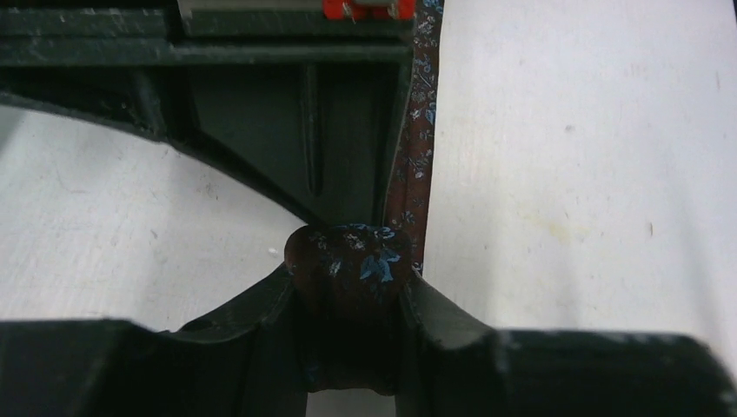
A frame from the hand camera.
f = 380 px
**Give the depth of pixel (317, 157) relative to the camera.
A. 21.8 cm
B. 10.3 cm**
B

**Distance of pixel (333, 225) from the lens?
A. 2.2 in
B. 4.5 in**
B

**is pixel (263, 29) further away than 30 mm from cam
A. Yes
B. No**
A

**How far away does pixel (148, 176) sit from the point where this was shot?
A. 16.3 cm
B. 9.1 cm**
A

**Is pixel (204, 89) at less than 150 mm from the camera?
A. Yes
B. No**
A

